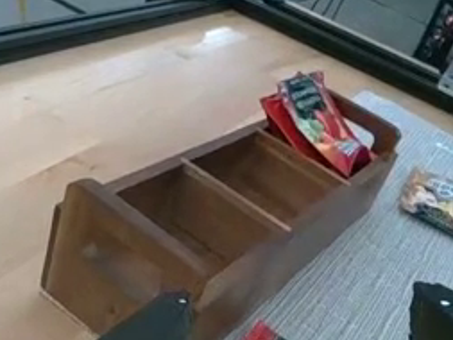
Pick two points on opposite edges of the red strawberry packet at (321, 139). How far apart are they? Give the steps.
Actual span ≈ 7.3 cm
Edges: (285, 79), (342, 174)
Span in pixels = sqrt((342 - 285)^2 + (174 - 79)^2) = 111 px
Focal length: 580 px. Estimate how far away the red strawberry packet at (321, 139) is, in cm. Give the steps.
Depth = focal length * actual span / span in pixels = 580 * 7.3 / 111 = 38.1 cm
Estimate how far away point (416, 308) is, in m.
0.100
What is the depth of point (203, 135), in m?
0.448
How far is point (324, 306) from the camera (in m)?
0.325
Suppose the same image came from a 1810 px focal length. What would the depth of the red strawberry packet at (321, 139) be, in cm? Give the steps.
Depth = focal length * actual span / span in pixels = 1810 * 7.3 / 111 = 119.0 cm
